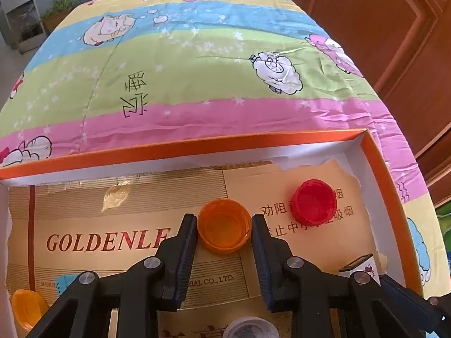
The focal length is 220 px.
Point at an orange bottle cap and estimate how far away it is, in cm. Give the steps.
Pixel: (224, 227)
Edges: (224, 198), (224, 255)
Span in pixels = 255 − 198 = 57 px
Actual span ≈ 3.2 cm
Distance = focal length × actual span ÷ span in pixels = 220 × 3.2 ÷ 57 = 12.4 cm
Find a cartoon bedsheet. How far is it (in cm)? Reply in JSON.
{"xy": [194, 68], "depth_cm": 20.3}
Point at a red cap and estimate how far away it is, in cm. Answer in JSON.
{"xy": [314, 203], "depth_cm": 13.8}
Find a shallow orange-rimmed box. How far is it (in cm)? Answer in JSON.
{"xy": [172, 153], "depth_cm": 12.6}
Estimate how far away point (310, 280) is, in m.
0.066
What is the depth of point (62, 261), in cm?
10.3
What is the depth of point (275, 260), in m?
0.082
